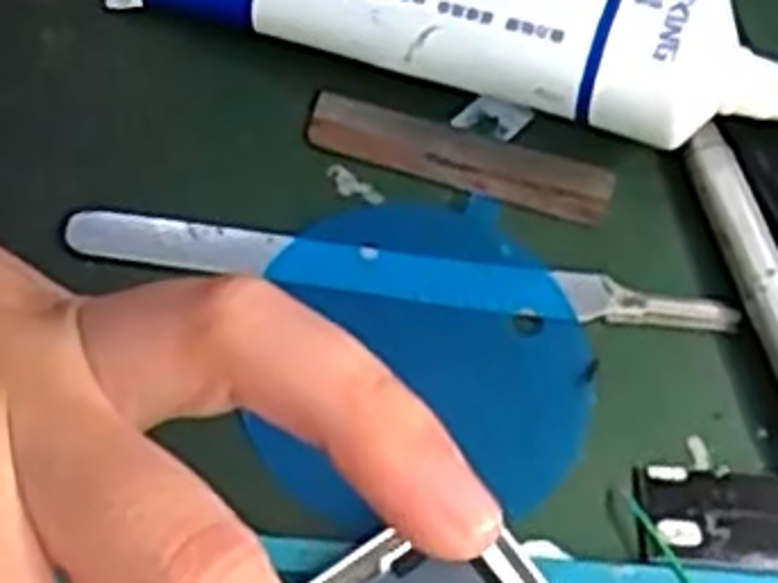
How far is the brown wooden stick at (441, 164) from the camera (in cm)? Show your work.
Opposite edges: (308, 115), (609, 201)
Actual size ~ 5.9 cm
Size in pixels = sqrt((609 - 308)**2 + (201 - 115)**2) = 313 px
Focal length ~ 1330 px
Depth = focal length * actual size / size in pixels = 1330 * 5.9 / 313 = 25.1 cm
